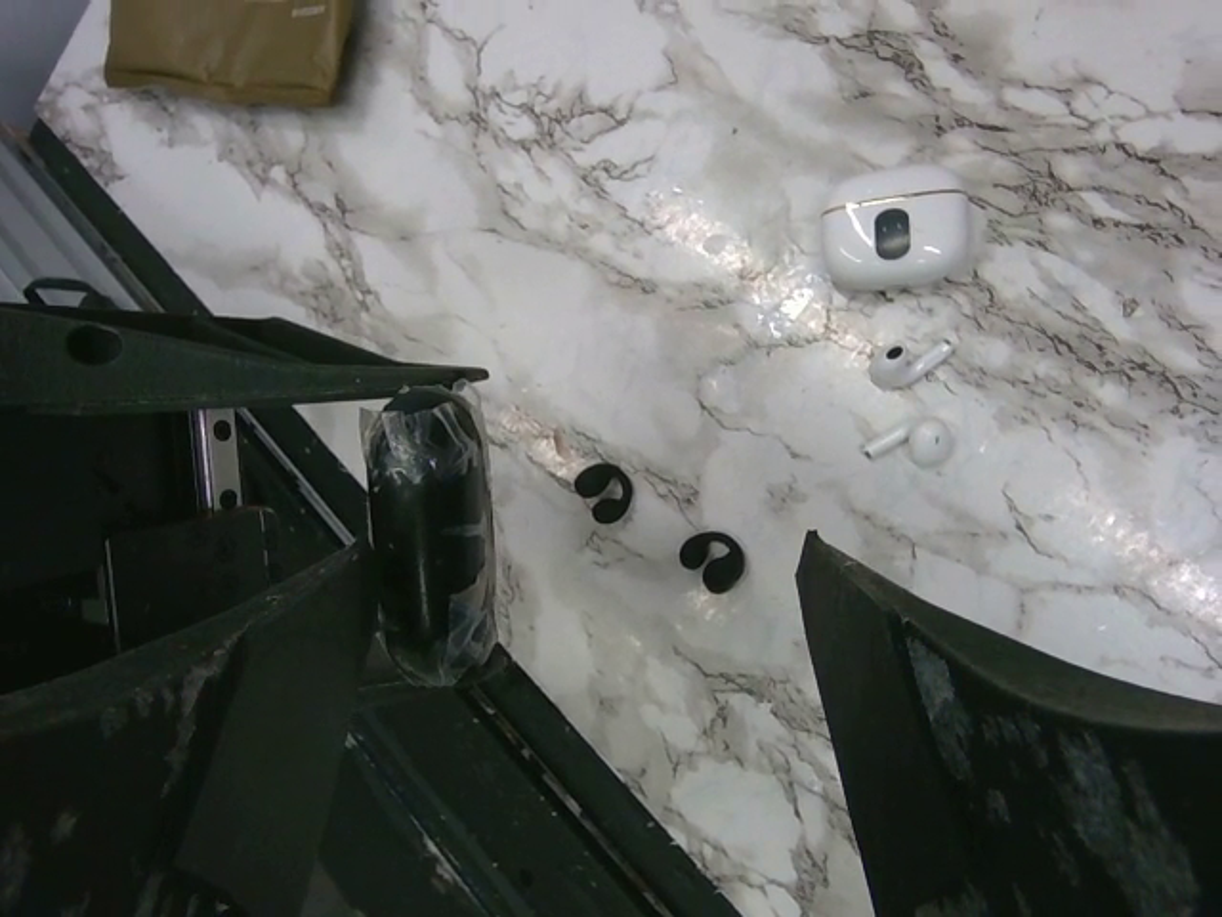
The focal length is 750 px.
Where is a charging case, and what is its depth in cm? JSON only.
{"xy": [898, 224], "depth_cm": 27.6}
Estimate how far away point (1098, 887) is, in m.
0.06
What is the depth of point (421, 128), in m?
0.39
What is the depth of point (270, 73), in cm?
40.3
